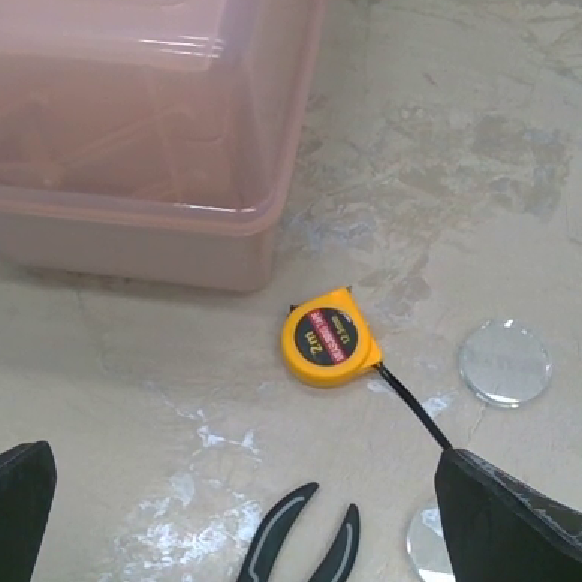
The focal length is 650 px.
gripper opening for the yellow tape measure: 2.2 inches
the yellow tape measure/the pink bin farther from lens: the yellow tape measure
